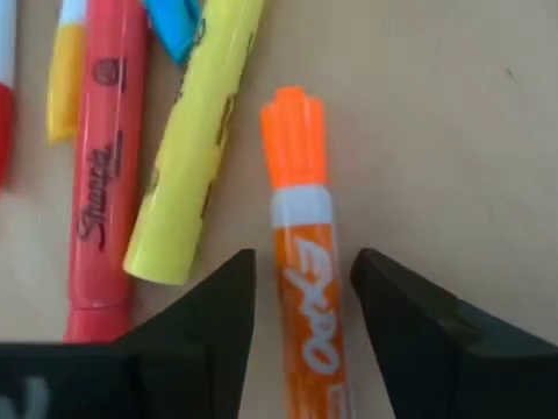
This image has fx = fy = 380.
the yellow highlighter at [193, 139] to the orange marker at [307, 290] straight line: 2 inches
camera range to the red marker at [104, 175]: 4 inches
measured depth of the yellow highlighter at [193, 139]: 4 inches
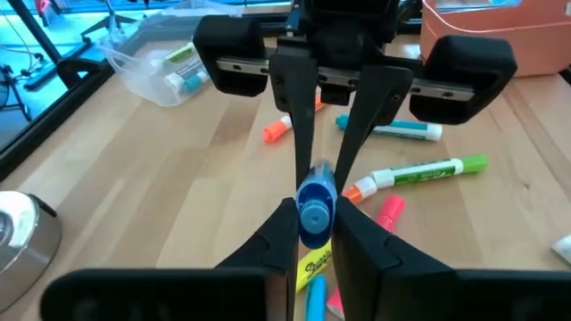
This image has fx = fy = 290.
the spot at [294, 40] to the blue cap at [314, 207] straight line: 5 inches
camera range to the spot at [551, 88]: 15 inches
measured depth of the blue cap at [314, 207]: 4 inches
